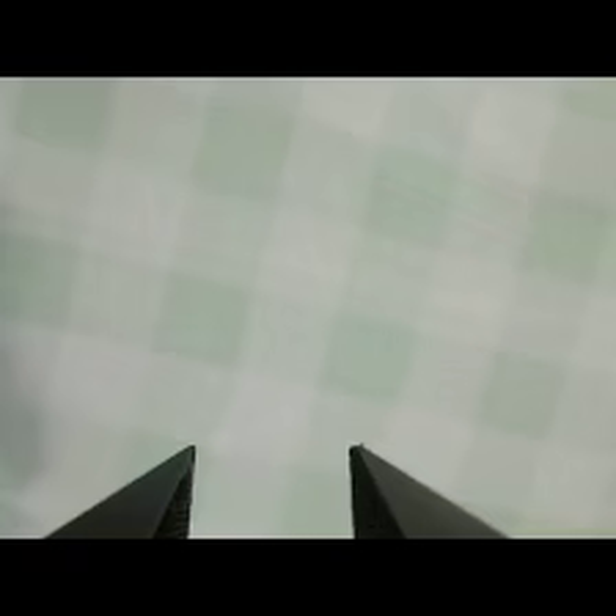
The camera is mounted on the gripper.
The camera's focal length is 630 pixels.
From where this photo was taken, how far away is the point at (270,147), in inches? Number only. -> 11.0
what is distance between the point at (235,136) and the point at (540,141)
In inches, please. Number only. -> 5.6
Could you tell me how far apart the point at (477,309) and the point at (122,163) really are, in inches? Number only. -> 6.9
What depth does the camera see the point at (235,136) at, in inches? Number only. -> 10.9
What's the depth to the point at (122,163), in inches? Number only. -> 10.8
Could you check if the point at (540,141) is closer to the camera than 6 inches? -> no
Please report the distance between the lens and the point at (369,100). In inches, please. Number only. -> 11.2
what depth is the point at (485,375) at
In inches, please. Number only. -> 12.1
